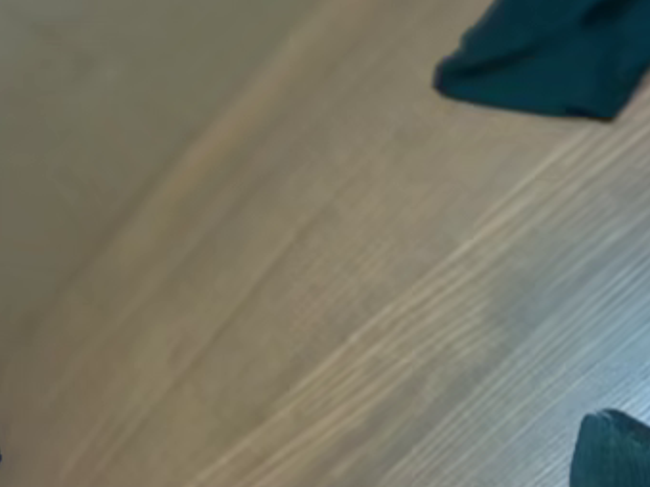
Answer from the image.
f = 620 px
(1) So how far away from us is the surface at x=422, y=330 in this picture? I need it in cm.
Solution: 38.4 centimetres
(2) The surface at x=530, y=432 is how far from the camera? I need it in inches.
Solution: 12.4 inches
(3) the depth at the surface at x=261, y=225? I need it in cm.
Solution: 54.4 centimetres
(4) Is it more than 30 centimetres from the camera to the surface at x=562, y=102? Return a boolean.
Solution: True
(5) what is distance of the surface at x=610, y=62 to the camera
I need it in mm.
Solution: 373 millimetres
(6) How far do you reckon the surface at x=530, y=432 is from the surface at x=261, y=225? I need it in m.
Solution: 0.297 metres
